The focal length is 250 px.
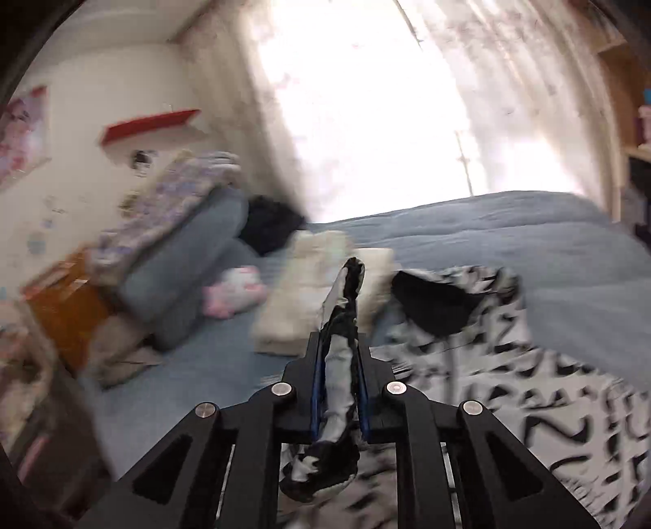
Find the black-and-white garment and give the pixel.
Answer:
(508, 391)

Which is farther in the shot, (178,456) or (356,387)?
(356,387)

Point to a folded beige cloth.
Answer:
(300, 293)

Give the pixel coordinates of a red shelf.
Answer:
(150, 122)

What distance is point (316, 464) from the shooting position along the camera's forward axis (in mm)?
66

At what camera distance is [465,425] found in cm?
5.6

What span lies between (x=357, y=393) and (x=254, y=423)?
0.038 metres

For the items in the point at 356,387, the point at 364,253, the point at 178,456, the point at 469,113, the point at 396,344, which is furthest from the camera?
the point at 469,113

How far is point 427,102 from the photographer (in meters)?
1.063

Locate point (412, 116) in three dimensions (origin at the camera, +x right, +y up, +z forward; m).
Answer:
(0.466, 0.899, 1.152)

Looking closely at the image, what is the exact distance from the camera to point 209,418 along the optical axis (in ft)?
0.201

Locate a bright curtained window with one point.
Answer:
[366,102]

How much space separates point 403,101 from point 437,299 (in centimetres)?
122.2

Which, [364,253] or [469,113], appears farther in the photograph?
[469,113]

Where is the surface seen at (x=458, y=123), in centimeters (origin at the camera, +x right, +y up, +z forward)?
(70.7, 83.6, 106.2)

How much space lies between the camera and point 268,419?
63mm

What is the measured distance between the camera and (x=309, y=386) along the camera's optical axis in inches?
3.17

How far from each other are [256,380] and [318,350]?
1.792 feet

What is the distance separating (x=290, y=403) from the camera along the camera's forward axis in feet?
0.240

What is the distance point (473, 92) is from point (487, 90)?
90 mm

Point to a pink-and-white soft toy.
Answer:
(233,297)

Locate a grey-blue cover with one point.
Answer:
(508, 232)

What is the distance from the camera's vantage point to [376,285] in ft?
1.860
